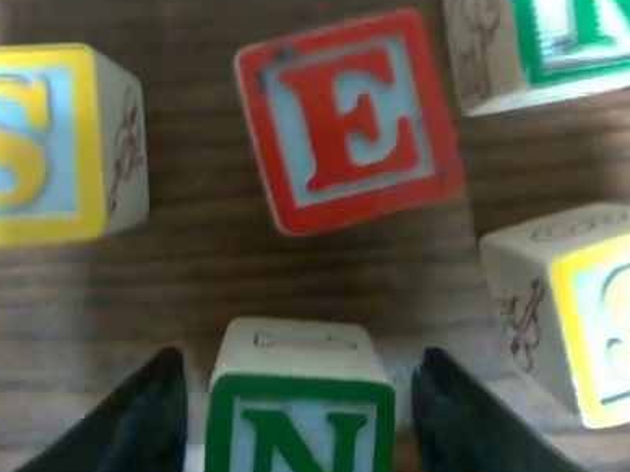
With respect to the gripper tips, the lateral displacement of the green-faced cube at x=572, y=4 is 4 centimetres to the right.
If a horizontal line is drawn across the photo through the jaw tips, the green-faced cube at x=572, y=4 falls above it.
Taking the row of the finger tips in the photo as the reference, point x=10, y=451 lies below it.
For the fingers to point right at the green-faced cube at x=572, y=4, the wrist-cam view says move up.
